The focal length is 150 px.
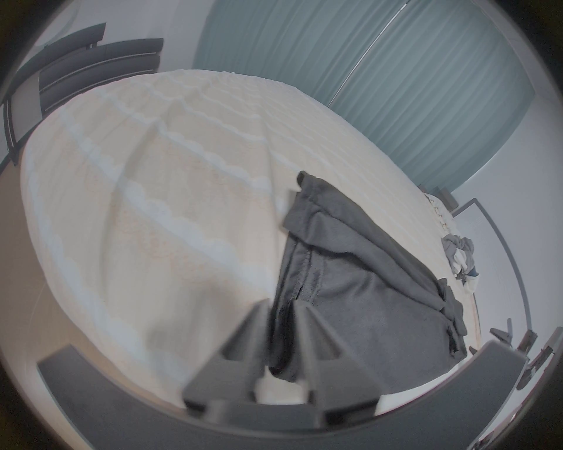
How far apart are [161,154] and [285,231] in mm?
142

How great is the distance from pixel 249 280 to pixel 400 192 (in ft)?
2.04

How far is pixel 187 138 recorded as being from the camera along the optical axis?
0.461ft

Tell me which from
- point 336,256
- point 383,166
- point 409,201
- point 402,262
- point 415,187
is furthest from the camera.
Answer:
point 415,187

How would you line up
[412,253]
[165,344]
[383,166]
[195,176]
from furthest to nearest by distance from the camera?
[383,166], [412,253], [195,176], [165,344]

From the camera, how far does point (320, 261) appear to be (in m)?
0.14

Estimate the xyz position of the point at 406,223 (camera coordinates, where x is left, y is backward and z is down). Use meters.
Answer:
(-0.320, -0.321, -0.003)

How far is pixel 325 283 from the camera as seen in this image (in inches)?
4.98

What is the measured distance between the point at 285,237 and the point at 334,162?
0.22 meters

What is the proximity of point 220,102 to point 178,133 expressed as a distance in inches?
6.35

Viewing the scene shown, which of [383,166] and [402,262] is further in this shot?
[383,166]

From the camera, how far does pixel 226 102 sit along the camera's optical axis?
0.24 meters

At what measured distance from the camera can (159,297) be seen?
6.7 centimetres

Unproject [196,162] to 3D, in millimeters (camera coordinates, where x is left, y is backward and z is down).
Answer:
(82, -130, -61)

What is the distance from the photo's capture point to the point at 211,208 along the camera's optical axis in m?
0.11

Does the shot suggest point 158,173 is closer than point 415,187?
Yes

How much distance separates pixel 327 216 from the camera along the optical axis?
164 mm

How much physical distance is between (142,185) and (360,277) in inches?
8.85

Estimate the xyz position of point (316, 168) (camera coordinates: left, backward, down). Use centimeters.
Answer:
(-5.5, -22.9, -9.0)

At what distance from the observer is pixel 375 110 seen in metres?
1.04

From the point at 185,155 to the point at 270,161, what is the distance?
0.315 feet

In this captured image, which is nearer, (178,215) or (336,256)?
(178,215)

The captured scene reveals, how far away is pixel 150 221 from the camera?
3.35 inches
